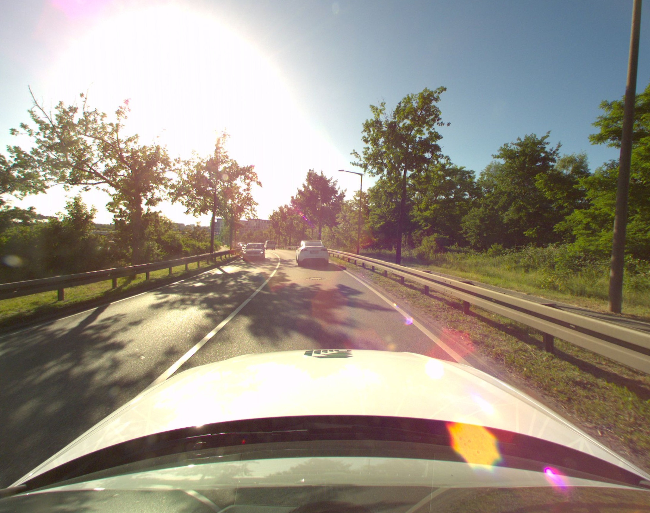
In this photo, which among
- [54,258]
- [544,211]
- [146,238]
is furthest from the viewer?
[146,238]

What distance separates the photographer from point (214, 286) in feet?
33.6

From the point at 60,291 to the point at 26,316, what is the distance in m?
1.75

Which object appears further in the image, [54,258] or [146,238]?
[146,238]

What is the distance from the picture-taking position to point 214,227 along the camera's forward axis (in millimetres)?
22360

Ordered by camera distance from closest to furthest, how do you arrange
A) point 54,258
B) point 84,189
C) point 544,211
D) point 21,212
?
point 84,189, point 54,258, point 21,212, point 544,211

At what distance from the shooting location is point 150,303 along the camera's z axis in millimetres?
7428

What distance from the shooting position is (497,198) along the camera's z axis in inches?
929

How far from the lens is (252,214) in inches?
1432

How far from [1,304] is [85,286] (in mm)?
2584

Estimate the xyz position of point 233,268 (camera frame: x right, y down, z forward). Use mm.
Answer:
(-5357, 689, 17065)

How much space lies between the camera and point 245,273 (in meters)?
14.4

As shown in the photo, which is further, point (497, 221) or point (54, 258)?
point (497, 221)

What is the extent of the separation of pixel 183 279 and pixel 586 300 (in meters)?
13.7

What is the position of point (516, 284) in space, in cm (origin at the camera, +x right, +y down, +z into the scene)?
(653, 94, 996)

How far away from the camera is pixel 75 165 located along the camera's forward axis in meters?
9.53

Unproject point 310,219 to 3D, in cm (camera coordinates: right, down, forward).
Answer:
(-243, -606, 4747)

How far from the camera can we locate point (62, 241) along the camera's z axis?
39.4 ft

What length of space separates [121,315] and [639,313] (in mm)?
11279

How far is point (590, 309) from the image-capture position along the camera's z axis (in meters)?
6.88

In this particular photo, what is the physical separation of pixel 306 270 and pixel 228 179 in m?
9.67

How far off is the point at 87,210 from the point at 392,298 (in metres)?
14.2
